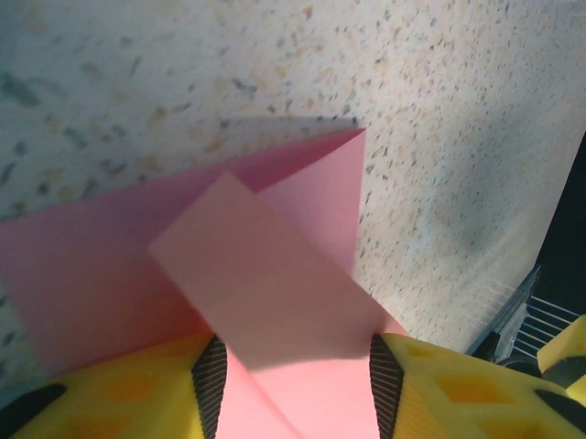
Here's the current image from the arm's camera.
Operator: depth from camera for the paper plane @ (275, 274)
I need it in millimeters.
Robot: Looks like 95 millimeters.
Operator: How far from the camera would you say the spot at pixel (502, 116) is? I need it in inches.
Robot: Close to 8.0 inches.
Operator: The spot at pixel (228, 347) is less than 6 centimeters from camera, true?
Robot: No.
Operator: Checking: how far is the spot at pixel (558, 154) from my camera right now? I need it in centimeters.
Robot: Roughly 37.0 centimeters.
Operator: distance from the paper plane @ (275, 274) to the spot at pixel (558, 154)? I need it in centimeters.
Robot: About 40.4 centimeters apart.
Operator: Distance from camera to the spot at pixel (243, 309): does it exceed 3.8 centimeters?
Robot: Yes.
